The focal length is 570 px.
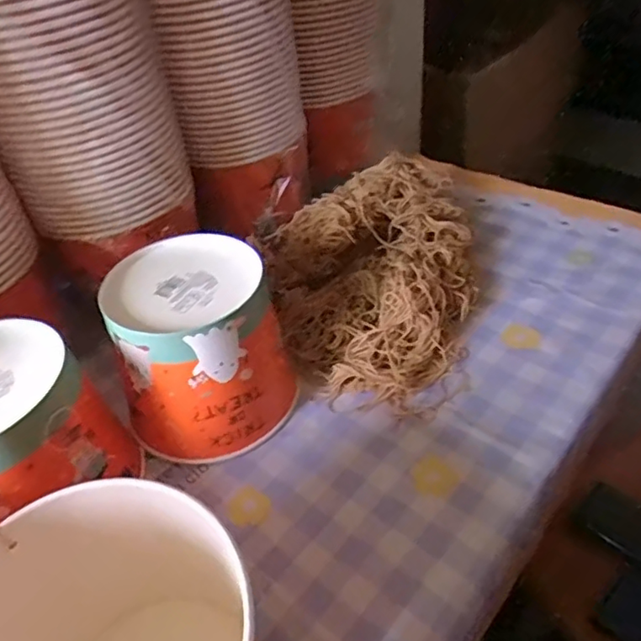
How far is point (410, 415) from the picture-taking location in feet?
1.640

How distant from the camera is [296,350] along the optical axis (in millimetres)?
565

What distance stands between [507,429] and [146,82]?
423 mm

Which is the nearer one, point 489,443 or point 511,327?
point 489,443

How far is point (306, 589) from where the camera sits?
0.402 metres

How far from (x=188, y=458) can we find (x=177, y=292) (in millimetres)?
146

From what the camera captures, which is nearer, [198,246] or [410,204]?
[198,246]

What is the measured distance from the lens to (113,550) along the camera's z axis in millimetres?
352

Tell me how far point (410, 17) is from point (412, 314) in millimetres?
844

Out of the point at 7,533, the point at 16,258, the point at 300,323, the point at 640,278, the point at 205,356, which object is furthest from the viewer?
the point at 640,278

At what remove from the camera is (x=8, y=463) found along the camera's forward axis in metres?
0.377

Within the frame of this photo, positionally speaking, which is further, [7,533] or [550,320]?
[550,320]

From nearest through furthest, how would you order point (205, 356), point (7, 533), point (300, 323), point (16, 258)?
point (7, 533) < point (205, 356) < point (16, 258) < point (300, 323)

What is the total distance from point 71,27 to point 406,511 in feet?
1.439

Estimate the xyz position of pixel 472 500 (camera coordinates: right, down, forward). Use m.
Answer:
(0.115, 0.136, 0.434)

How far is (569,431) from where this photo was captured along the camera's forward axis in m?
0.481

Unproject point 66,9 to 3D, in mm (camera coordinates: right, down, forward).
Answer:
(-184, -226, 417)

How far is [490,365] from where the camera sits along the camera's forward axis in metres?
0.545

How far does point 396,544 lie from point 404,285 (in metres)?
0.236

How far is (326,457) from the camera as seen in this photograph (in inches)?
18.78

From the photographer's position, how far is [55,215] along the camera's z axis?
20.02 inches

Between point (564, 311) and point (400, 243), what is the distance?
18.5 centimetres

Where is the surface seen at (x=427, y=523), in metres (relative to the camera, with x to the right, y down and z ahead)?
(0.080, 0.151, 0.428)
